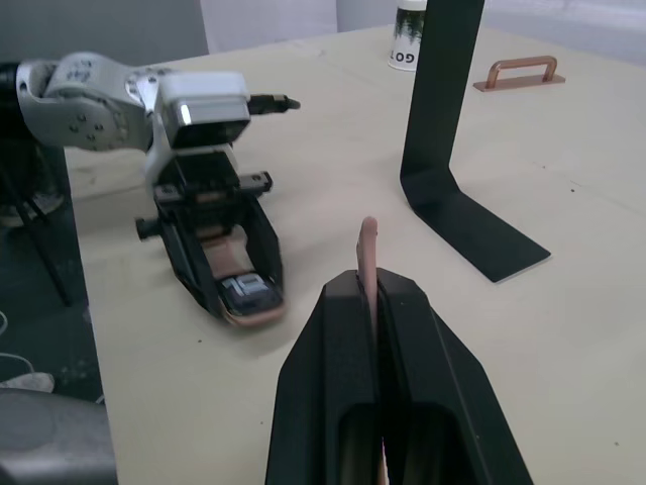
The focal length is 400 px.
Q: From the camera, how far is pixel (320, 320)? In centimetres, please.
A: Roughly 7.5 centimetres.
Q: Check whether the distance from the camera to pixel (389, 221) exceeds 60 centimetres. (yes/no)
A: no
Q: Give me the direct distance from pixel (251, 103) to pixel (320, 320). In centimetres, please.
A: Best guess: 21.0 centimetres.
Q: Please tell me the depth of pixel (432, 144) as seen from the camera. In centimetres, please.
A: 32.3 centimetres, roughly.
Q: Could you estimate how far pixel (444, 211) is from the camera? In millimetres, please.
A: Close to 326 millimetres.
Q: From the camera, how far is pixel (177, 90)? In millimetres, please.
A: I'd estimate 206 millimetres.
